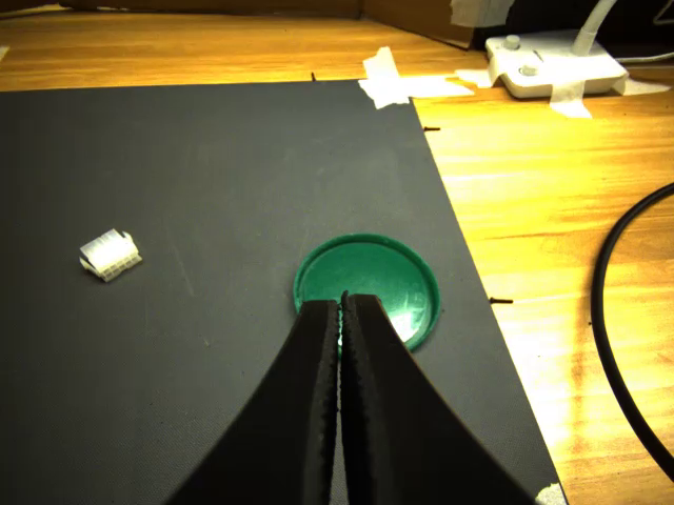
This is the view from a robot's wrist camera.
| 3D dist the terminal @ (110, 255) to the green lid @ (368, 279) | 13.5 centimeters |
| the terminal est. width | 2.7 centimeters |
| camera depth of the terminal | 33.4 centimeters |
